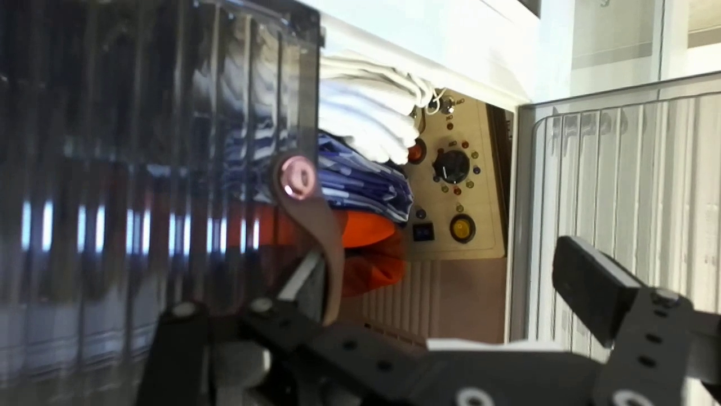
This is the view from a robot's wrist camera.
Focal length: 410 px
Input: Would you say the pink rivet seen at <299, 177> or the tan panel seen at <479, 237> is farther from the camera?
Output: the tan panel
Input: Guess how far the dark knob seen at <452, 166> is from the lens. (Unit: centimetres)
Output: approx. 34.1 cm
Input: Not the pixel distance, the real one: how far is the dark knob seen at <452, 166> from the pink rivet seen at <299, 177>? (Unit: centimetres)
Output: approx. 20.3 cm
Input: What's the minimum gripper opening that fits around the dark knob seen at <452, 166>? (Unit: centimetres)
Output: approx. 3.0 cm
